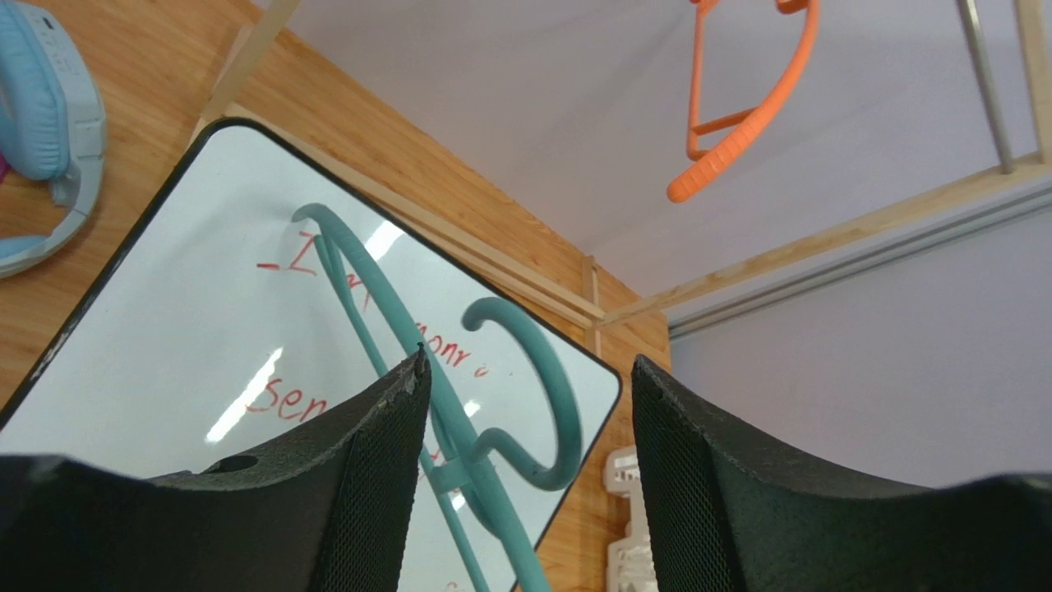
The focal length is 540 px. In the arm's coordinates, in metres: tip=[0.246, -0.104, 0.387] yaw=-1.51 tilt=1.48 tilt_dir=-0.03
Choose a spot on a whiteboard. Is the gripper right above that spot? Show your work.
Whiteboard: pixel (206, 352)
Spot straight below the gripper: (144, 524)
Error right in the picture ~ -0.026 m (as if seen from straight overhead; perspective puts the point's pixel right of the landing spot)
Error up in the picture ~ 0.085 m
Picture right, in the arm's axes = (cos(yaw), sin(yaw)) = (cos(-1.51), sin(-1.51)) = (0.061, -0.998)
Picture up, in the arm's axes = (-sin(yaw), cos(yaw)) = (0.998, 0.061)
Move = error right * picture right + error up * picture up = -0.026 * (0.061, -0.998) + 0.085 * (0.998, 0.061) = (0.083, 0.031) m
Target = tip + move = (0.246, -0.104) + (0.083, 0.031) = (0.329, -0.073) m
Distance to move = sqrt(0.083**2 + 0.031**2) = 0.089 m
Lined up (within 0.02 m)? 0.089 >= 0.02, so no
